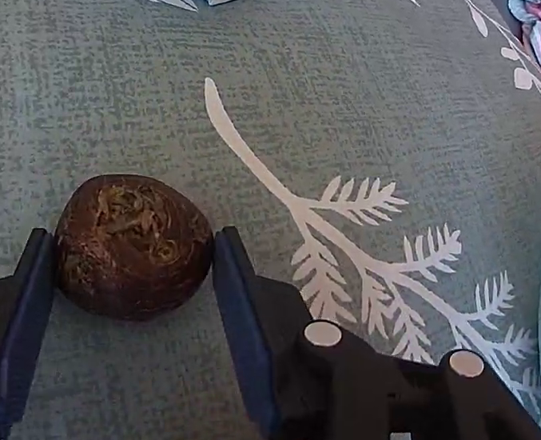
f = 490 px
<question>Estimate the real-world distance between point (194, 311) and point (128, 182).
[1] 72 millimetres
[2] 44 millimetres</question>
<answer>[2] 44 millimetres</answer>
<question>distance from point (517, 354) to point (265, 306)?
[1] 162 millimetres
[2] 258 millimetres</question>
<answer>[1] 162 millimetres</answer>
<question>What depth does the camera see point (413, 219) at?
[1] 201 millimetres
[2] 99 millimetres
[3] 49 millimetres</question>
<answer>[1] 201 millimetres</answer>
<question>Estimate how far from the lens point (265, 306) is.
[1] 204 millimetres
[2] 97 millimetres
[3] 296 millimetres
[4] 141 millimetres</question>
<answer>[2] 97 millimetres</answer>
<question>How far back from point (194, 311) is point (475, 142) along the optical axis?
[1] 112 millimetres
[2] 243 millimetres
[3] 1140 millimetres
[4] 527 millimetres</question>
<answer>[1] 112 millimetres</answer>
